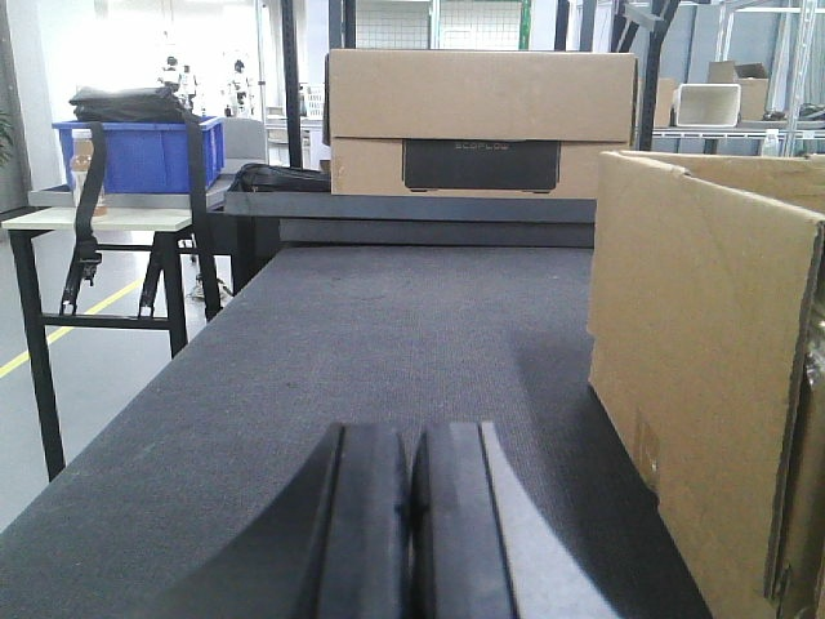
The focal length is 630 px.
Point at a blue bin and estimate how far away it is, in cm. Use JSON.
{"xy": [147, 155], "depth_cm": 149.6}
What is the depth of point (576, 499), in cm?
38.7
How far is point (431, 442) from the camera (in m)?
0.094
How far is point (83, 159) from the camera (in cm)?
141.6
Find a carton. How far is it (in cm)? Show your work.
Location: (426, 121)
Edges: (330, 121), (632, 126)
Span in the image = √((632 - 330)² + (126 - 121)²) = 302 px
Actual span ≈ 46.7 cm
Distance from the camera = focal length · actual span / span in the image = 630 · 46.7 / 302 = 97.4 cm
